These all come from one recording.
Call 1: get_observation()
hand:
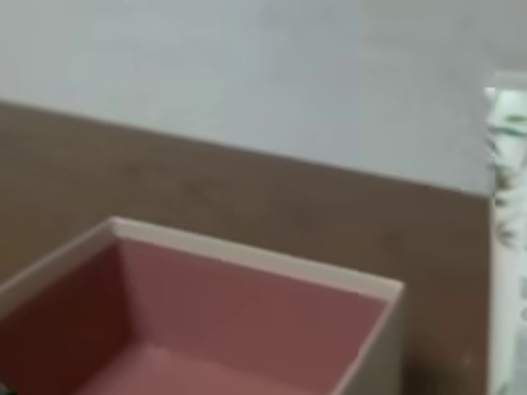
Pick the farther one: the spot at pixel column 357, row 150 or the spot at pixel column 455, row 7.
spot at pixel column 357, row 150

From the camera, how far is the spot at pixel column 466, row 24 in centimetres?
56.7

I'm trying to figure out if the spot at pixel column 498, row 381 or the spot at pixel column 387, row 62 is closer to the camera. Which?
spot at pixel column 498, row 381

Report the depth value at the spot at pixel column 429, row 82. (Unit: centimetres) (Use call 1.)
60.8

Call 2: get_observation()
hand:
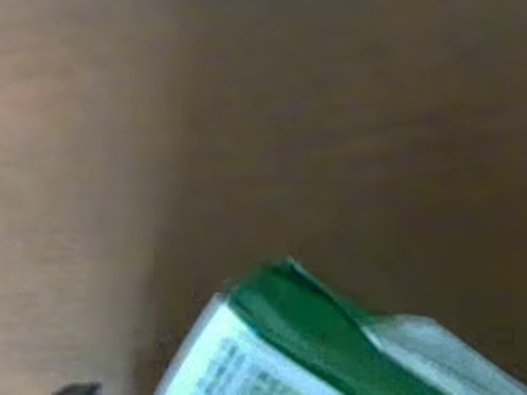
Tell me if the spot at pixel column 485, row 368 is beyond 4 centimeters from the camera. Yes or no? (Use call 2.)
Yes.

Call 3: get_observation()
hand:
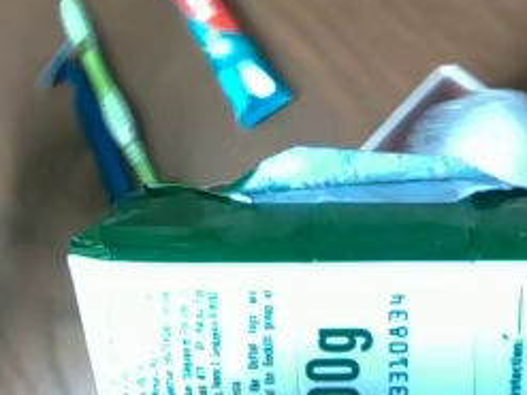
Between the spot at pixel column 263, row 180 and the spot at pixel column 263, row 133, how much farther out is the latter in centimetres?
33.8

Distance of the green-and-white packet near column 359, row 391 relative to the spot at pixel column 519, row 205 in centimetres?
2.7

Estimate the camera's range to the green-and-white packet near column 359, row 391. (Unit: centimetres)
6.6

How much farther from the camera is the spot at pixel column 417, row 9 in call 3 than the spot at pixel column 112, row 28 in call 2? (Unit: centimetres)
29.6

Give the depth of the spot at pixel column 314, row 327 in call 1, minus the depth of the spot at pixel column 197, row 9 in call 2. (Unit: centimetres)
28.8

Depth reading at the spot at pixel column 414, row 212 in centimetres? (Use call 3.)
7.3

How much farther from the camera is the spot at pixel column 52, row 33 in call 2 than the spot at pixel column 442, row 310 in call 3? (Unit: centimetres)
4.5

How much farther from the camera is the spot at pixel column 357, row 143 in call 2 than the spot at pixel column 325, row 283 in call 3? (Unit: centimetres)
3.3

